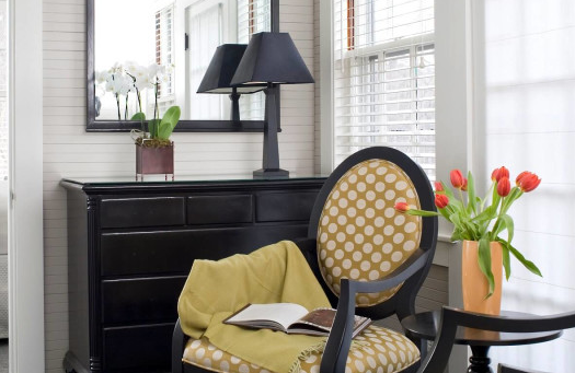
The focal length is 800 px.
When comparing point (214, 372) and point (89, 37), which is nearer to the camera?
point (214, 372)

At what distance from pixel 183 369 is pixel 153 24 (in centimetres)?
179

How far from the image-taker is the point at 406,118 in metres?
3.37

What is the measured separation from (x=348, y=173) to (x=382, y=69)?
0.70 m

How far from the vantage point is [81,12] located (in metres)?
3.66

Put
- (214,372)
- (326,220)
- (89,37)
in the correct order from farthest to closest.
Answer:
(89,37)
(326,220)
(214,372)

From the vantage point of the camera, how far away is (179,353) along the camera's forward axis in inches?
104

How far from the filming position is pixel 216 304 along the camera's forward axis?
2707 mm

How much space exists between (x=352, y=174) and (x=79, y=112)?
1407mm

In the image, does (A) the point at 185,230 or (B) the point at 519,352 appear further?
(A) the point at 185,230

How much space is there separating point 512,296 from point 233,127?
5.51 ft

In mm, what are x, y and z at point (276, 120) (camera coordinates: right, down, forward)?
(-52, -309, 3765)

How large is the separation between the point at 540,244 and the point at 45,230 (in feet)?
7.18

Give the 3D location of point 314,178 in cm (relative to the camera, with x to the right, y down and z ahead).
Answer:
(12, -3, 360)

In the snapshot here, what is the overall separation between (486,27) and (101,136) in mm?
1830

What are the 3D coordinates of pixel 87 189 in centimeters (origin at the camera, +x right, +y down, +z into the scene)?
(-80, 1, 316)

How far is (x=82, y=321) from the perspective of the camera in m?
3.34

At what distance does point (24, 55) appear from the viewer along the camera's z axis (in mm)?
3551

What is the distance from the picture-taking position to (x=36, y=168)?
359 cm

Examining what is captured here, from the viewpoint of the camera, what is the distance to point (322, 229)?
3.04 meters

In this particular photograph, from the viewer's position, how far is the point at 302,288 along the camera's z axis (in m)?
2.87

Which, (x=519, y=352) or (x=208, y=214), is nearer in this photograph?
(x=519, y=352)

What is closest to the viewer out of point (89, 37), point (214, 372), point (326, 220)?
point (214, 372)
